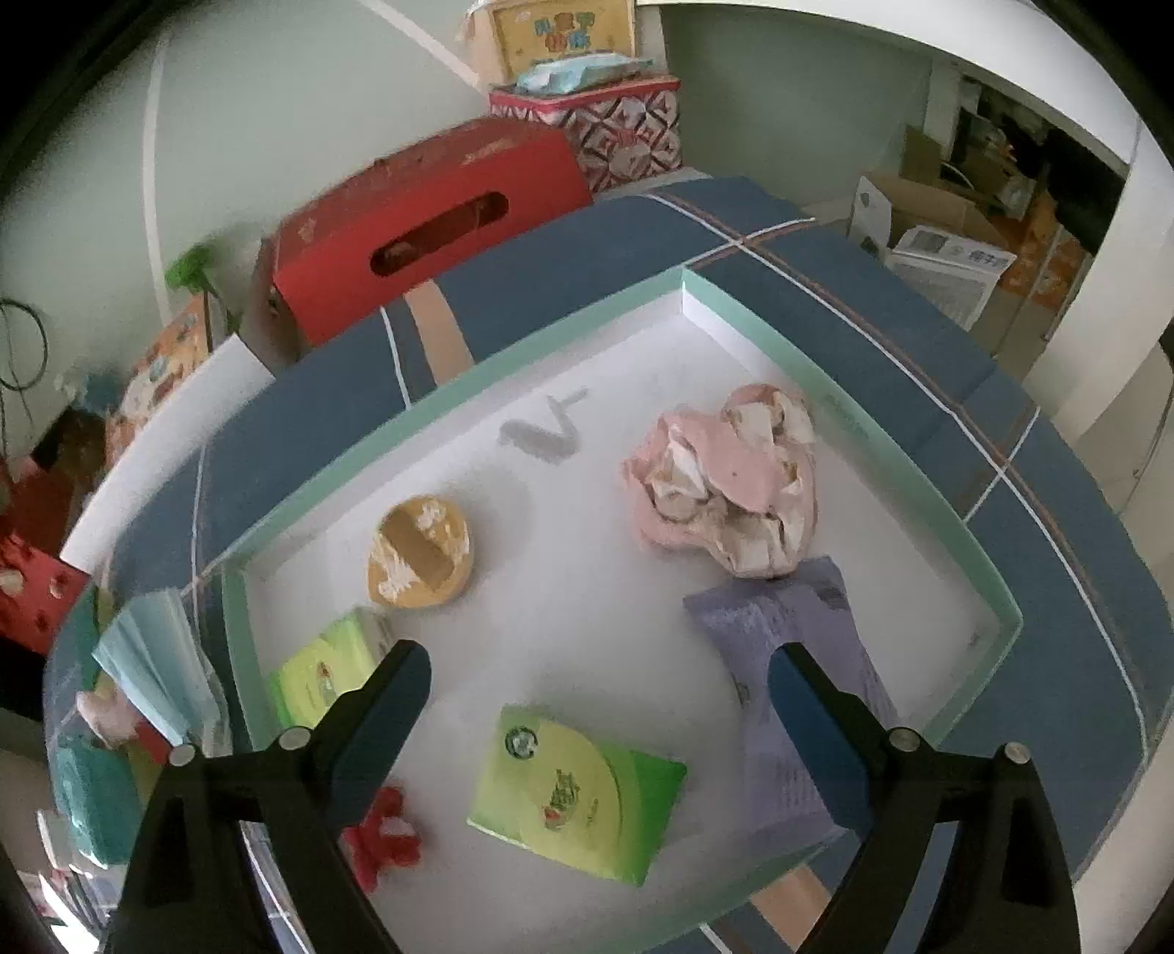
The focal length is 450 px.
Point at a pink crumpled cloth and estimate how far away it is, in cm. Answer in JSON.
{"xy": [727, 483], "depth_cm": 15.0}
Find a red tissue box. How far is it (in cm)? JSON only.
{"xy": [425, 227], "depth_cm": 34.8}
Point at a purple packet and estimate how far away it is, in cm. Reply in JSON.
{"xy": [816, 621], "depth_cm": 12.6}
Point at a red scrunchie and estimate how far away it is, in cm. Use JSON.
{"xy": [376, 836], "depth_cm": 12.5}
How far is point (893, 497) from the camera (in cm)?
16.0
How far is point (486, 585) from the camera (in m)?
0.181
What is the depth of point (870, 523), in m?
0.164
